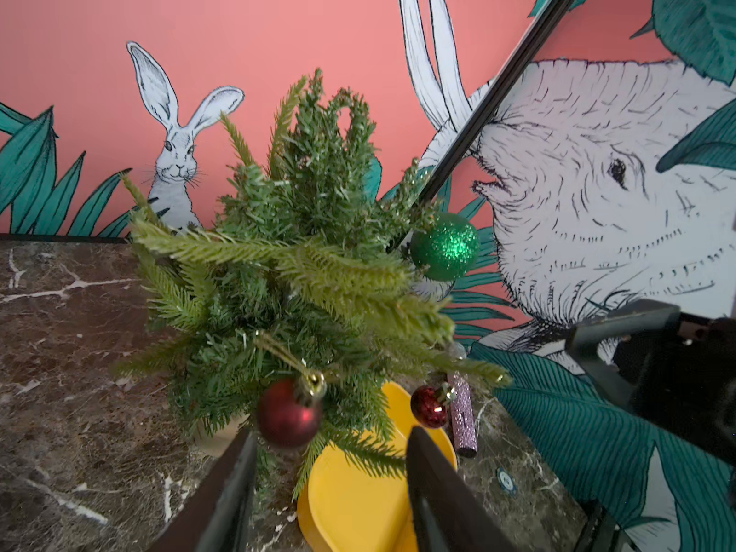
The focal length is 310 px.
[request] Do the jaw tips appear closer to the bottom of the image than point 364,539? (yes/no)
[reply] No.
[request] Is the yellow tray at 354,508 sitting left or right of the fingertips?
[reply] The answer is right.
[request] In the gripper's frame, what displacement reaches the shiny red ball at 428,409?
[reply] You'd move 7 centimeters to the right, 9 centimeters down and 9 centimeters forward.
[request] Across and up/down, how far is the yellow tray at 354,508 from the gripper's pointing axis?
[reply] The alignment correction needed for the yellow tray at 354,508 in the gripper's frame is 3 centimeters to the right and 36 centimeters down.
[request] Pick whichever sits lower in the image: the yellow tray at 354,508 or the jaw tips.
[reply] The yellow tray at 354,508 is lower in the image.
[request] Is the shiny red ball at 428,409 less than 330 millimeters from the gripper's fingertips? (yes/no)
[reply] yes
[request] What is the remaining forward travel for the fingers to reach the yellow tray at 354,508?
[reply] 17 centimeters or so.
